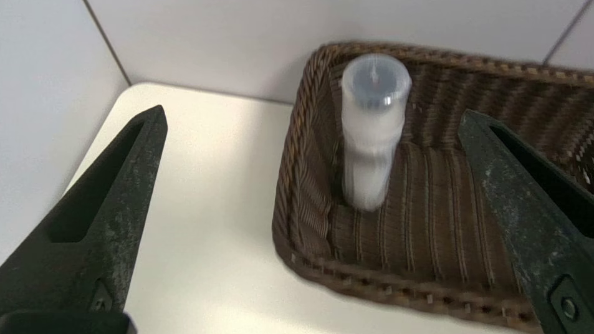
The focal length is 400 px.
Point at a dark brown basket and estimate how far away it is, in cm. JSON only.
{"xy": [413, 255], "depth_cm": 33.4}
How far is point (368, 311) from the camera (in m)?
0.321
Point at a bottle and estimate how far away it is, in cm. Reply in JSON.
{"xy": [377, 143], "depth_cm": 26.8}
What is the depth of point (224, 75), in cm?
43.5
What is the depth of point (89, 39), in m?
0.401
